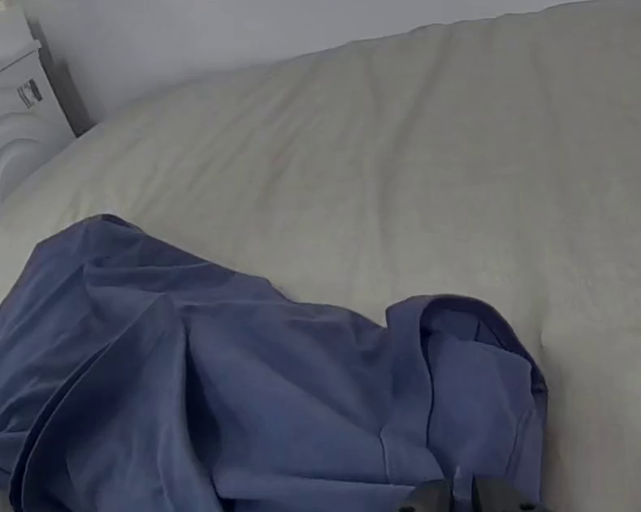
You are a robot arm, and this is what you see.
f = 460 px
(1) How far does the camera sit from point (275, 54)?
Solution: 117.5 cm
(2) Does point (463, 72) lie beyond 100 cm of the camera?
Solution: nope
(3) Depth to point (573, 97), please.
Solution: 41.0 cm
(4) Compare point (289, 66) with point (274, 456): which one is closer to the camera?
Solution: point (274, 456)
